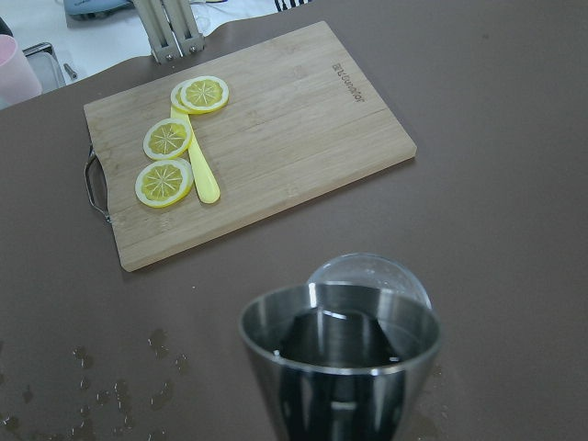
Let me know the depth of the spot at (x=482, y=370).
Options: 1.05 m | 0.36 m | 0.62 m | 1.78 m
0.36 m

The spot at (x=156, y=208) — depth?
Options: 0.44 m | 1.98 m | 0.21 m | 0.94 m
0.44 m

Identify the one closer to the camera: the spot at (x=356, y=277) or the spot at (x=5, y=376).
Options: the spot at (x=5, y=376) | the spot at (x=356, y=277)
the spot at (x=356, y=277)

